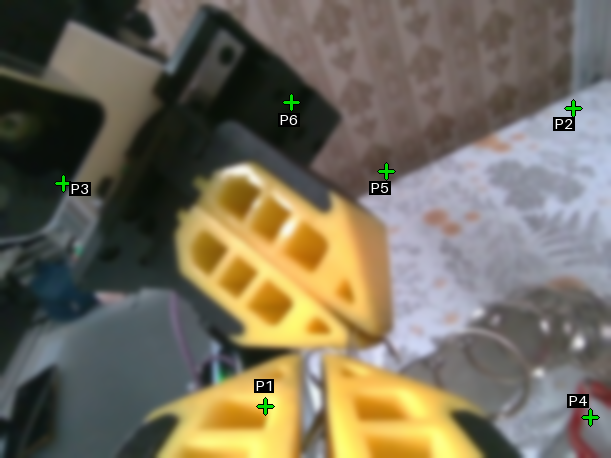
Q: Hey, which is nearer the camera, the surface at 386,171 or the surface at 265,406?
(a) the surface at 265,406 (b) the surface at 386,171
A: (a)
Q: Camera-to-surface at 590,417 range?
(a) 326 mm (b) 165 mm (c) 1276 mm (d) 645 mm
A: (a)
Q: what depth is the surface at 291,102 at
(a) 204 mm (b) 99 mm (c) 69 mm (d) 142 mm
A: (d)
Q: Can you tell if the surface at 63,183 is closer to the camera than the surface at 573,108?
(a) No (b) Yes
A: (b)
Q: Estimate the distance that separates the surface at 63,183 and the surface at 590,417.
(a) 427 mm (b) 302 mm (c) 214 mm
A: (a)
